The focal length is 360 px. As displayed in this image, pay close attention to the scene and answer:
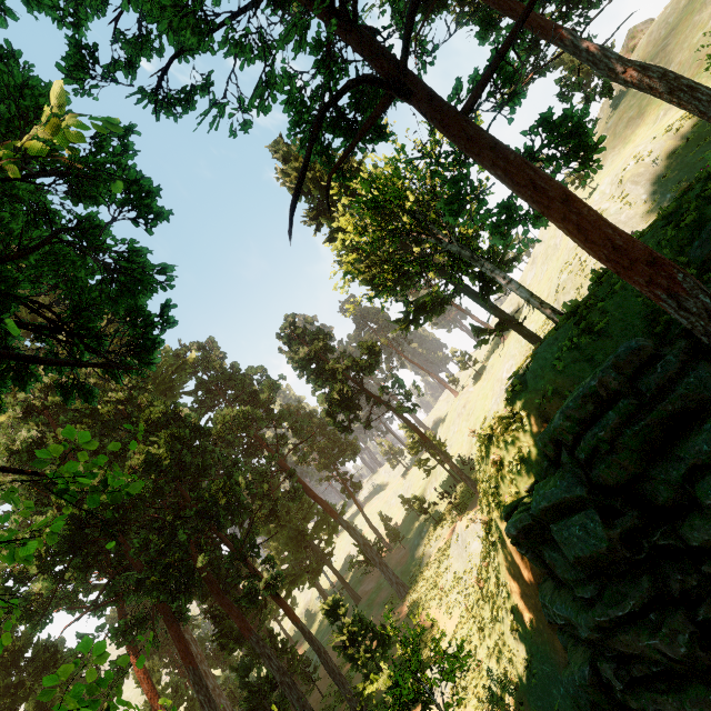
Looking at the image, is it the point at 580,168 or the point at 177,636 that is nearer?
the point at 580,168

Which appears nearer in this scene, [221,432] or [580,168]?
[580,168]

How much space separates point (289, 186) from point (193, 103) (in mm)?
22786

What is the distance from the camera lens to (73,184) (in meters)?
9.41

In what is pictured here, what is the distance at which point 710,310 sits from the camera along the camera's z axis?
5.44 meters

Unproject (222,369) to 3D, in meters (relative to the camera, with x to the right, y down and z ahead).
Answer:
(-15.49, 1.62, 41.47)

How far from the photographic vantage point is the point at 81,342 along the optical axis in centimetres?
1152

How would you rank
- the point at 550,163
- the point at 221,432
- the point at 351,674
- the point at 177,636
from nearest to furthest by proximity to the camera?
the point at 550,163, the point at 177,636, the point at 351,674, the point at 221,432

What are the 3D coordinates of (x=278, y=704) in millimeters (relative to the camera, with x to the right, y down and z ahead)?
(-4602, 20823, 21188)

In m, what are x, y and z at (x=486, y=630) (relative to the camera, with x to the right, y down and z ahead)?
(5.93, 12.48, 16.14)

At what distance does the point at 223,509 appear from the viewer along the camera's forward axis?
73.7ft

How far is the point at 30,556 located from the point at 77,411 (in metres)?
28.2

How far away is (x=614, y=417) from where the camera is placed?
24.2 ft

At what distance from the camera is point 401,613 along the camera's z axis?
1145 inches

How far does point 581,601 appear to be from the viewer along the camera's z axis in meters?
8.53

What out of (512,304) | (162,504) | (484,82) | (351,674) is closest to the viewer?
(484,82)

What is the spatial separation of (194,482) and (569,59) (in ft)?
223

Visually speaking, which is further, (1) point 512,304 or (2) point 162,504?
(1) point 512,304

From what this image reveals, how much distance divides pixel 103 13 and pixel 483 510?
2158cm

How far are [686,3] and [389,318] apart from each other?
179 ft

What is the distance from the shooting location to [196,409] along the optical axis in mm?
39219

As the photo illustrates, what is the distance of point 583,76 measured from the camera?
47344 mm

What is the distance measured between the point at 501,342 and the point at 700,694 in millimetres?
52614
